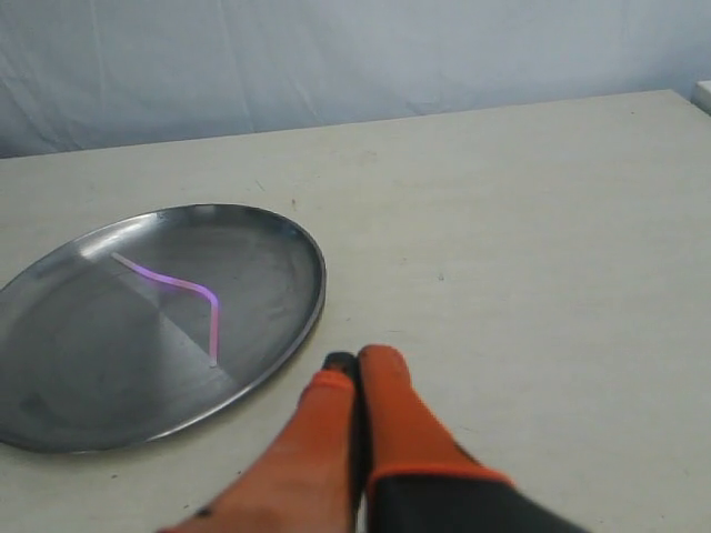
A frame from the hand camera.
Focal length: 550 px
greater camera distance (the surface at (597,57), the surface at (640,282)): surface at (597,57)
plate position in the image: (291,323)
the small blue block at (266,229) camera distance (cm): no small blue block visible
